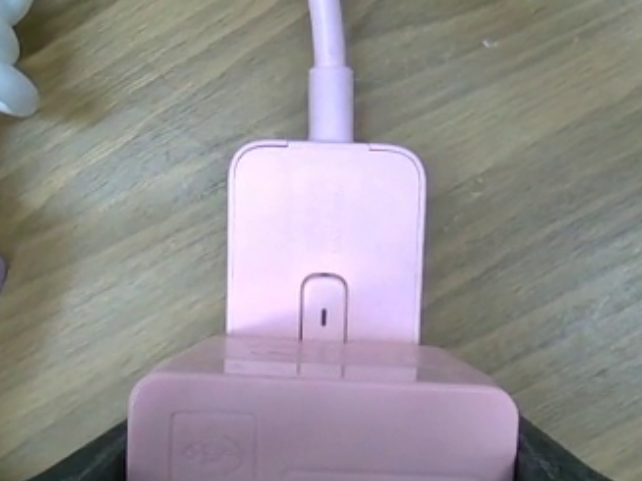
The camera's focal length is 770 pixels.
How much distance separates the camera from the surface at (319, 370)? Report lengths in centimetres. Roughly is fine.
approximately 12 centimetres
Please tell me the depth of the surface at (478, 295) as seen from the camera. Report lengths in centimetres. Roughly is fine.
approximately 20 centimetres
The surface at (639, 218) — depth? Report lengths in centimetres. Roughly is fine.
approximately 20 centimetres
